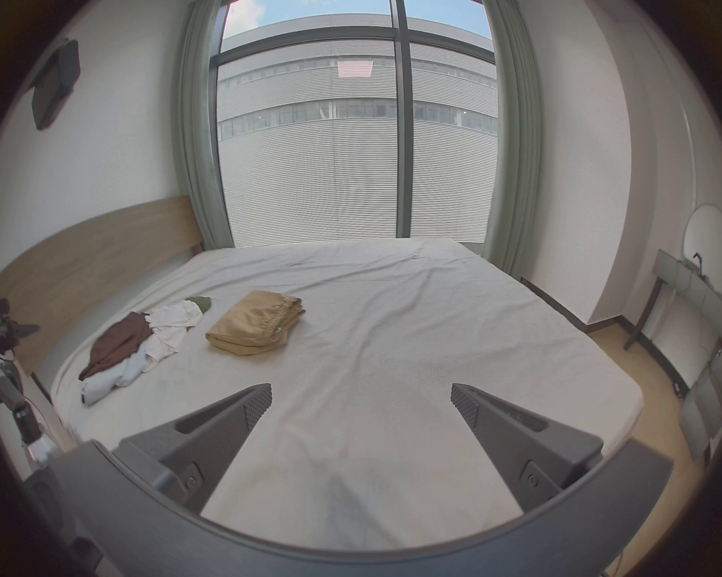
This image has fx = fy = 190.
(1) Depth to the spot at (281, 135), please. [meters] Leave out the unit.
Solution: 1.101
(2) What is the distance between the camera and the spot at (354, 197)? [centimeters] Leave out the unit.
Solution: 135.7
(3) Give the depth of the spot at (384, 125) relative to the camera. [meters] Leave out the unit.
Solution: 1.123
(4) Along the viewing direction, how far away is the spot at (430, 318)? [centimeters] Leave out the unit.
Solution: 53.5
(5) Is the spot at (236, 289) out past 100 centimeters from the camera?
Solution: nope
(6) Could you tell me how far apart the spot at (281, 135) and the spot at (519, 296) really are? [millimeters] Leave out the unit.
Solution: 1694
